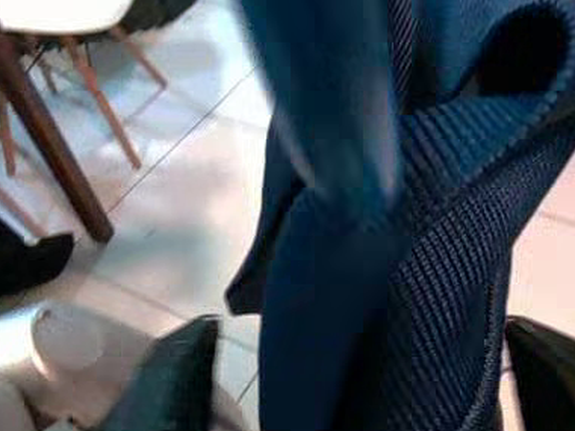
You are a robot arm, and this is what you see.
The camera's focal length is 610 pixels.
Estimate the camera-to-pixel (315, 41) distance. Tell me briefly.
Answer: Looks like 6.8 cm.
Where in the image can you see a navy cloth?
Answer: (404, 291)
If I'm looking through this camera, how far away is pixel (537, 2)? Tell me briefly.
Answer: About 7.2 cm.
